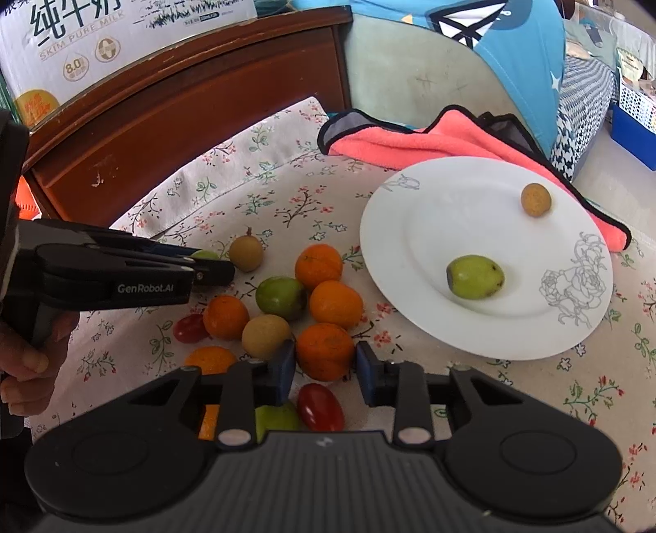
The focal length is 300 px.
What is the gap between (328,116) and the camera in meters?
0.400

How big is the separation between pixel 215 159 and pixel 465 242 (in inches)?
11.03

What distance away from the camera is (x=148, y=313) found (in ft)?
0.727

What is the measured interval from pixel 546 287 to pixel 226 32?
1.281 ft

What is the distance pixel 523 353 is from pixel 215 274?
191 mm

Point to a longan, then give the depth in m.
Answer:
(535, 199), 0.198 m

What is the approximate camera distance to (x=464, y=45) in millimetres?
242

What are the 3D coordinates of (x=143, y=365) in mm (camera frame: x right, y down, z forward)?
(-133, 67, 191)

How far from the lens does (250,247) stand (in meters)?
0.223

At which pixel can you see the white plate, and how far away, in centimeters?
(410, 229), 22.4 centimeters

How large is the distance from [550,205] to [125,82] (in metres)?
0.411

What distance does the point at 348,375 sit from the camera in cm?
16.5

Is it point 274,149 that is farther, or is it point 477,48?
point 274,149

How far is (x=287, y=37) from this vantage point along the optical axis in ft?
1.004

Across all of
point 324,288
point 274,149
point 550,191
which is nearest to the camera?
point 324,288

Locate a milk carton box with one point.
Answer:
(82, 45)

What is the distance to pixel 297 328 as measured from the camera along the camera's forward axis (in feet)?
0.622

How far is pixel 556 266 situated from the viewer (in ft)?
0.580

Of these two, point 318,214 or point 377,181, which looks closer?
point 318,214

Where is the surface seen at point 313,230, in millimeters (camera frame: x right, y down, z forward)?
(-8, -38, 250)

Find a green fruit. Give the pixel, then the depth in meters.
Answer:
(475, 277), 0.163 meters
